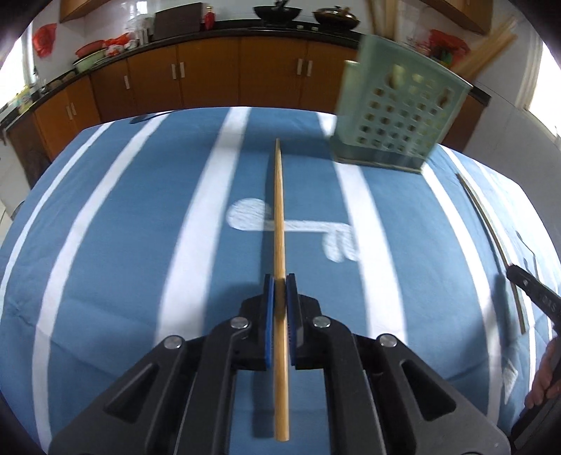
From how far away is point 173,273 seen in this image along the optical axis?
0.433 feet

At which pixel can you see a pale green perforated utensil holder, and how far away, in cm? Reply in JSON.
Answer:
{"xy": [399, 115], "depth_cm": 17.4}

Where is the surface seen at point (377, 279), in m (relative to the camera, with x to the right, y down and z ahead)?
(0.071, 0.037, 0.143)

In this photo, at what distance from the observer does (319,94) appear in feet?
3.790

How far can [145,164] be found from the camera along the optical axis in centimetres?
20.1

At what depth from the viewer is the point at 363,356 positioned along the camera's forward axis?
0.064 m

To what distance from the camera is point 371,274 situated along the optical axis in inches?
5.72

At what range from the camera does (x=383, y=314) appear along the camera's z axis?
12.7cm

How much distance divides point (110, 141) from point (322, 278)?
345mm

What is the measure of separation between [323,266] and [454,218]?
0.618 feet

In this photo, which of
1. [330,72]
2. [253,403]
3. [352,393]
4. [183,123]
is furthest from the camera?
[330,72]

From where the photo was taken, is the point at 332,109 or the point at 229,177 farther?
the point at 332,109

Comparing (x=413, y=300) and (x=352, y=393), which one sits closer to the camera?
(x=352, y=393)

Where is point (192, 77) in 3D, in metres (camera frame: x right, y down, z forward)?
(-0.540, -0.936, 1.015)

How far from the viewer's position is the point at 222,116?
27.6 cm

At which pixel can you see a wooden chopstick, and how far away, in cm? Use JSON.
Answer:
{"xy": [279, 217], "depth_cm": 15.8}

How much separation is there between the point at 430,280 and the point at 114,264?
0.832ft

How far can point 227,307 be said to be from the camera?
12.3 centimetres

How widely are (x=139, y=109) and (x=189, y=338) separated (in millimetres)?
1664
